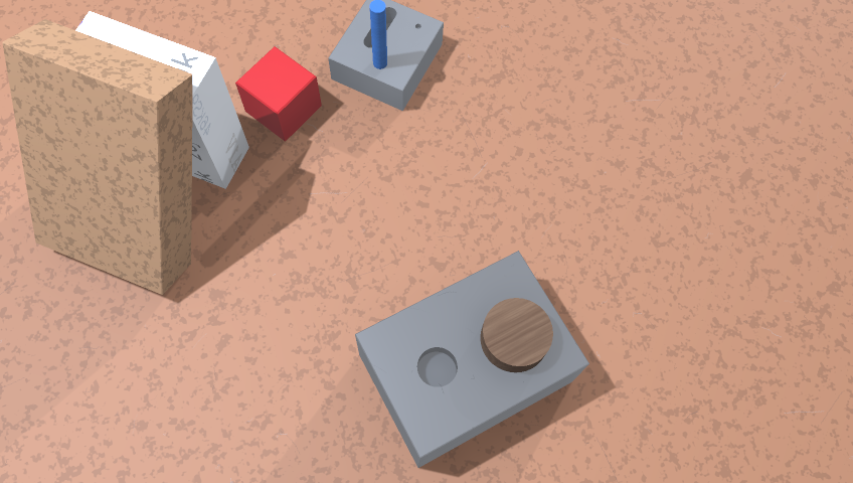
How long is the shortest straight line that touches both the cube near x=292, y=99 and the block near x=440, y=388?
15.3 cm.
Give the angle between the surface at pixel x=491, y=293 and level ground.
0°.
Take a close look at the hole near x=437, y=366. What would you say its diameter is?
2.2 cm.
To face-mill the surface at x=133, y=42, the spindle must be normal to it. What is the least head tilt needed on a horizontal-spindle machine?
90°.
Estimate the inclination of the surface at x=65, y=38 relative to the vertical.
62°.
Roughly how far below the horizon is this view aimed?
68°.
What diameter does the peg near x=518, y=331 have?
3.7 cm.
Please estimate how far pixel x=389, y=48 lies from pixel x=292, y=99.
7.7 cm.
